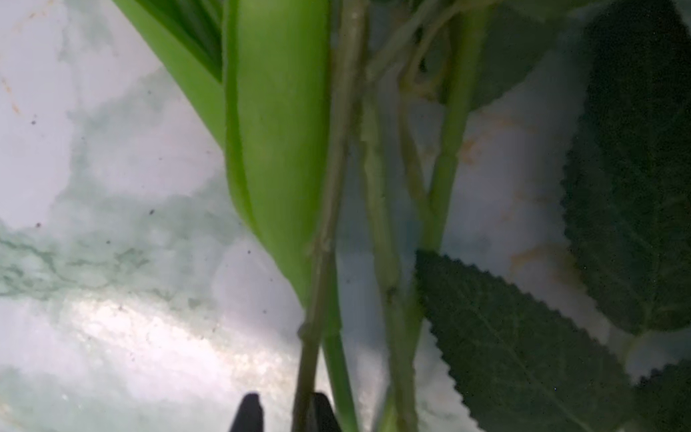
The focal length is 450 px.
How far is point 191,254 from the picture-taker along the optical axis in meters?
0.12

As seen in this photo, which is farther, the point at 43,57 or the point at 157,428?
the point at 157,428

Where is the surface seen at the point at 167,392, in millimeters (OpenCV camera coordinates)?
(-50, 46, 124)

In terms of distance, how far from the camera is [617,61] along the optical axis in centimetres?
10.4

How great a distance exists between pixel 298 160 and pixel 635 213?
2.97 inches

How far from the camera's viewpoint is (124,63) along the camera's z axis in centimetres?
10.3

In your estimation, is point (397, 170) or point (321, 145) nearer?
point (321, 145)

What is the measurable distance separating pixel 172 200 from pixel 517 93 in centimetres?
8.7

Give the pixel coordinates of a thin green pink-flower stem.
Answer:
[333, 189]

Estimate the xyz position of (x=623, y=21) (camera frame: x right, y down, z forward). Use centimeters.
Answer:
(5.8, -3.9, 10.3)

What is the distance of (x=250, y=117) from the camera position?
0.259 feet

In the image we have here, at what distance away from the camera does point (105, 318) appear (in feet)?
0.39

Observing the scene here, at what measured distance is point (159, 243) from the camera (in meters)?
0.11

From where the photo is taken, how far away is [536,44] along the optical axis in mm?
104

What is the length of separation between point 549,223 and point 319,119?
0.07 m

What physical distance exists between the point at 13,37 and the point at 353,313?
4.38 inches

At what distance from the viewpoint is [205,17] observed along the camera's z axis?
3.38 inches
